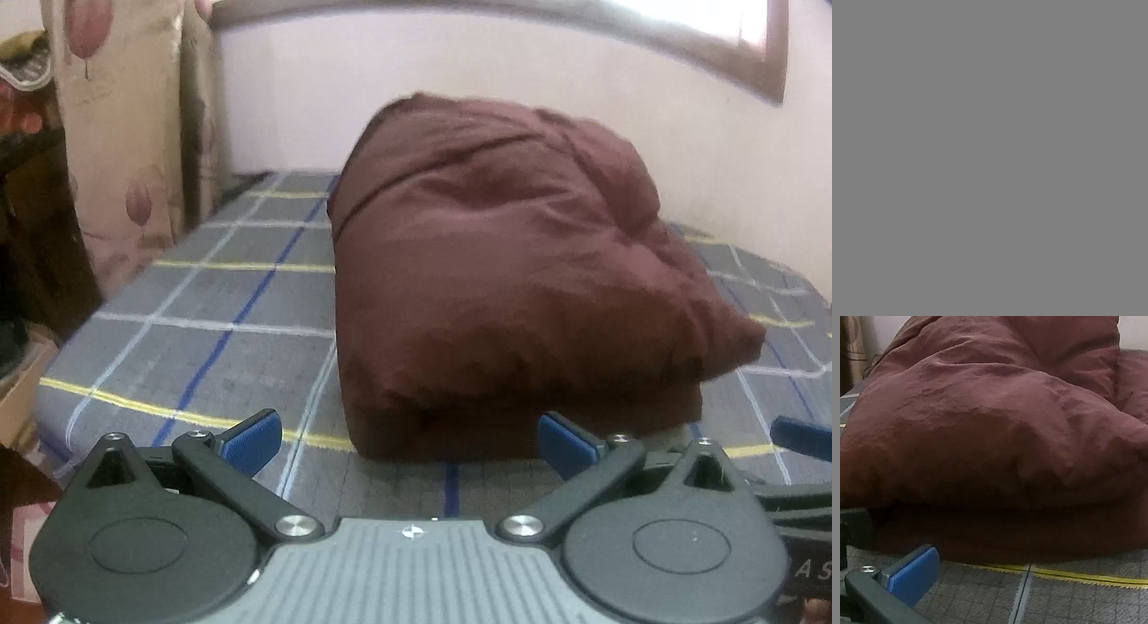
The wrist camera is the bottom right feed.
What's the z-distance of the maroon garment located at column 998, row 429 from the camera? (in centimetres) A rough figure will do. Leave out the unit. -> 19
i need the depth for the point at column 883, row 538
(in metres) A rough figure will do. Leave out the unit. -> 0.27
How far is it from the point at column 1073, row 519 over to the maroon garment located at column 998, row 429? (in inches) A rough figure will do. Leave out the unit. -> 4
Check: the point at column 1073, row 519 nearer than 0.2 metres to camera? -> No
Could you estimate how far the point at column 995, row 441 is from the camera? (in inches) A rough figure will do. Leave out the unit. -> 8
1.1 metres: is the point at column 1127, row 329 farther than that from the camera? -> No
